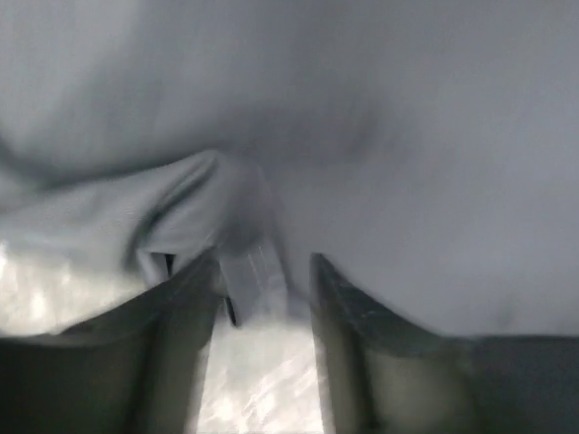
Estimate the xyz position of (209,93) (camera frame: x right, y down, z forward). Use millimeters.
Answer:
(-33, -52, 159)

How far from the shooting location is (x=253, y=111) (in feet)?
0.551

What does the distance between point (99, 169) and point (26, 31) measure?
5.9cm

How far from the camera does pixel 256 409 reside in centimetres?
32.1

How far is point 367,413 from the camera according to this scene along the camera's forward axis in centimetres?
8.3

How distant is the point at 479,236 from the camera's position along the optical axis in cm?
24.2

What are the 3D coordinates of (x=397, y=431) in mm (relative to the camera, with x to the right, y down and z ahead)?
(19, 39, 70)

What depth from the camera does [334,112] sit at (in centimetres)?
17.5

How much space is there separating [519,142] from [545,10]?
64mm

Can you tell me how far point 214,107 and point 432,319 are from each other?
22.1cm

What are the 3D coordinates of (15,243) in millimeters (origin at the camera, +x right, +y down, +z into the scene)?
(-135, 13, 185)

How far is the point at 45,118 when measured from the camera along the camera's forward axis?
0.153 m

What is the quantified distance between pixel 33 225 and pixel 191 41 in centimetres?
11.6

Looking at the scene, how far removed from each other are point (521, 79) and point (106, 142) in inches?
7.55

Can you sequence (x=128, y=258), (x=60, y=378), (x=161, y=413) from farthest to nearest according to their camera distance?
(x=128, y=258) > (x=161, y=413) > (x=60, y=378)

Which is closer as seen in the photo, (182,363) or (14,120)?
(182,363)

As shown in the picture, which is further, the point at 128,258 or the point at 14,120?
the point at 128,258

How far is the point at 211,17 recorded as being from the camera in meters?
0.143

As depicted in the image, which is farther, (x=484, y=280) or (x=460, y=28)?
(x=484, y=280)

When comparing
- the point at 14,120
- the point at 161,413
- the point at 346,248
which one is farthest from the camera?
the point at 346,248

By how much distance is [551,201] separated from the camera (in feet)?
0.774

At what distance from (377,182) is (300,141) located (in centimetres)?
5.0

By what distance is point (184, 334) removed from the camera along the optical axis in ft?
0.404
